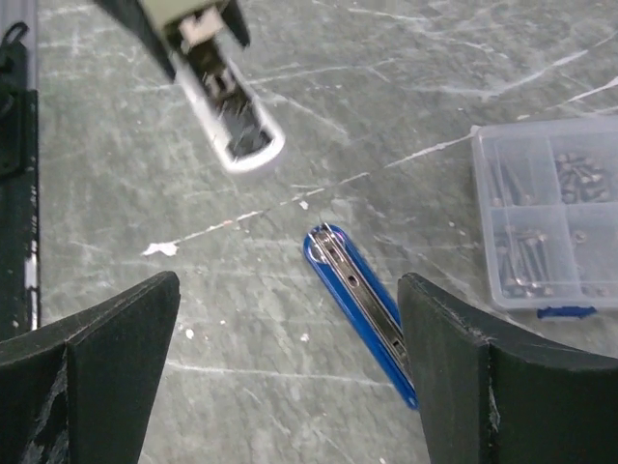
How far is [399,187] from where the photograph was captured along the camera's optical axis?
354 mm

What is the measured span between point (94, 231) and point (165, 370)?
15.5 centimetres

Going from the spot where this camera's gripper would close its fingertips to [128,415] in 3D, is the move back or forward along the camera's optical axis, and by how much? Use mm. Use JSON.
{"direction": "back", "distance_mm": 40}

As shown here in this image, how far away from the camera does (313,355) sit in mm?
314

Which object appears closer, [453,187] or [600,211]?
[600,211]

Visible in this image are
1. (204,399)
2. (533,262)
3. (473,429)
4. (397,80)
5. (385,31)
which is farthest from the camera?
(385,31)

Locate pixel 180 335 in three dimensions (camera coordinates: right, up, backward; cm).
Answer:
(-10.5, -8.4, -33.9)

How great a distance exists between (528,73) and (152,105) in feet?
1.209

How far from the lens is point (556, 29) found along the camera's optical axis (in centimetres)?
38.4

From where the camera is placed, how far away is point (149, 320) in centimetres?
12.3

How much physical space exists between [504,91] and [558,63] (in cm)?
5.5

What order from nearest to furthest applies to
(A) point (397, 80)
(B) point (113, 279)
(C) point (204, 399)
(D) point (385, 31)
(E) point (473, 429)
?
(E) point (473, 429) < (C) point (204, 399) < (B) point (113, 279) < (A) point (397, 80) < (D) point (385, 31)

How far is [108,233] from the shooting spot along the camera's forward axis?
1.276ft

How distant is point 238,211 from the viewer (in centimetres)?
37.3

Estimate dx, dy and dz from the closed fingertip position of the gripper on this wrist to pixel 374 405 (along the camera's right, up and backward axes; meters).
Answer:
(0.053, -0.104, -0.145)

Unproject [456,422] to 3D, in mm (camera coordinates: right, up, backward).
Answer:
(34, -44, -97)

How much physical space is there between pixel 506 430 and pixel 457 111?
34.3cm

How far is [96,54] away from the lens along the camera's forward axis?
1.602 ft

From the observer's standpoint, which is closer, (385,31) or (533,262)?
(533,262)

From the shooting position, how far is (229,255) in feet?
1.173

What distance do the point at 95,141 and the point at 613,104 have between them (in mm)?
487

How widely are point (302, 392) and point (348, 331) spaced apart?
0.183 ft

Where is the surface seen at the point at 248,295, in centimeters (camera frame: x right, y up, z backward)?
(-4.9, -5.1, -34.1)

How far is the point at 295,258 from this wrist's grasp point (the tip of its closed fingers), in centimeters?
19.7

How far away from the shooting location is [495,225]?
288mm

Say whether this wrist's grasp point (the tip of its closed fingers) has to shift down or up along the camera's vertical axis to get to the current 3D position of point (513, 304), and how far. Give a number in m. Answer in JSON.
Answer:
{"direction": "down", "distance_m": 0.028}

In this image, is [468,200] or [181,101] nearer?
[468,200]
